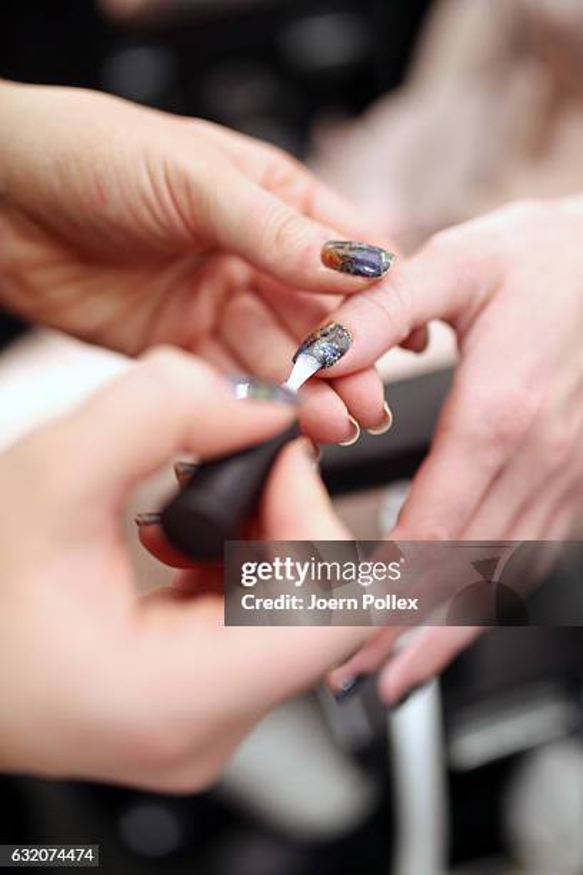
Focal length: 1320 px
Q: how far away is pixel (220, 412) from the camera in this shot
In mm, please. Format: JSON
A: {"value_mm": 261}
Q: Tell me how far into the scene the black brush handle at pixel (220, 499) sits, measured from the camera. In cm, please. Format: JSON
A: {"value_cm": 26.1}
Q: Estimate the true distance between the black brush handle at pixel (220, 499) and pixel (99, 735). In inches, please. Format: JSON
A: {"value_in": 2.0}
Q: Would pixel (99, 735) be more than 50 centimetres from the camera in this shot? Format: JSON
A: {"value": false}
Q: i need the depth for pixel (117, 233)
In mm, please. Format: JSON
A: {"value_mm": 291}
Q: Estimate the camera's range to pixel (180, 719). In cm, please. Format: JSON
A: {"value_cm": 24.1}
